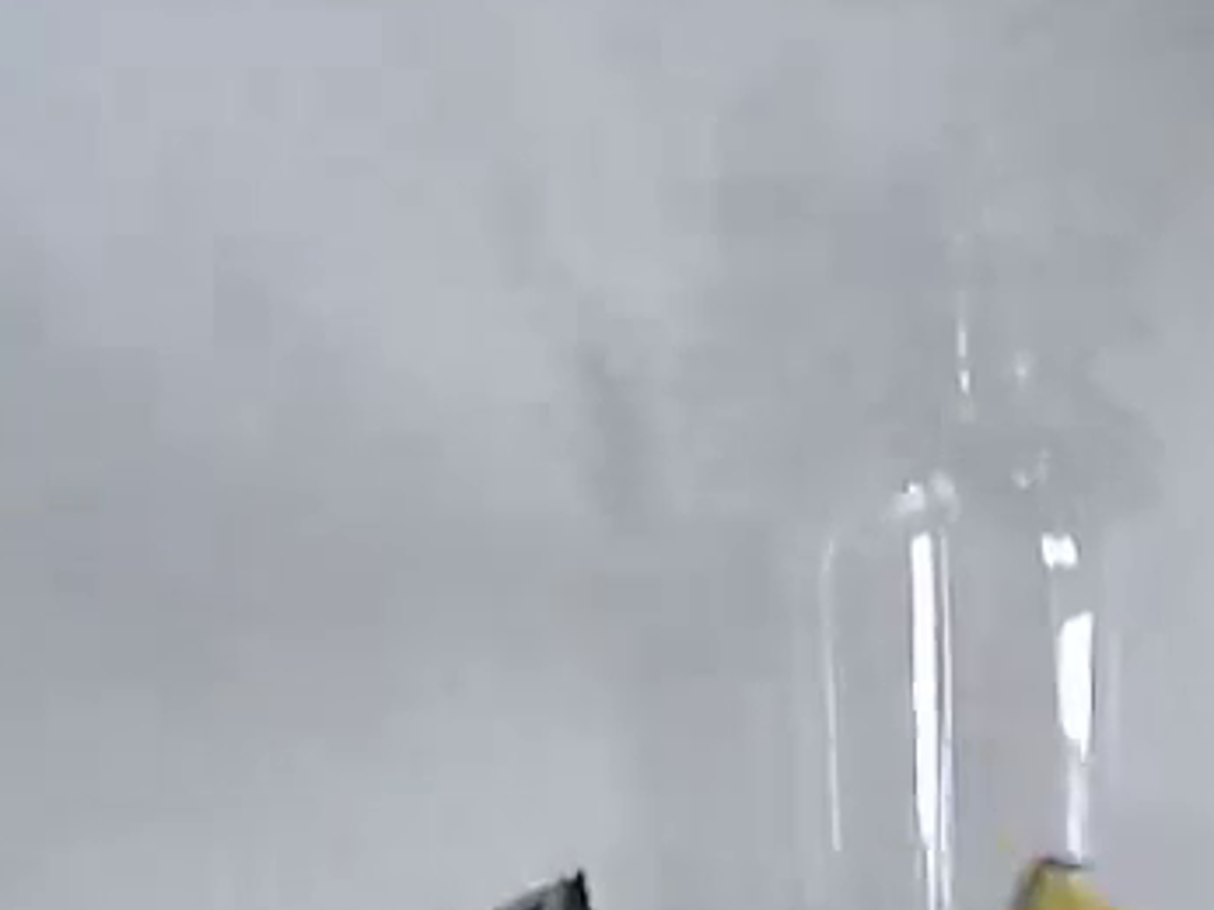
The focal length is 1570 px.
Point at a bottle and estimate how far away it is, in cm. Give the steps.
Location: (946, 680)
Endpoints: (805, 821), (1092, 837)
Size in pixels = sqrt((1092 - 805)**2 + (837 - 821)**2) = 287 px
Real size ~ 3.3 cm
Distance = focal length * real size / size in pixels = 1570 * 3.3 / 287 = 18.1 cm
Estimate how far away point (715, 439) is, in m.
0.176
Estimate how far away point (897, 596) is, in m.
0.179
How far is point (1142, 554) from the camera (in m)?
0.176
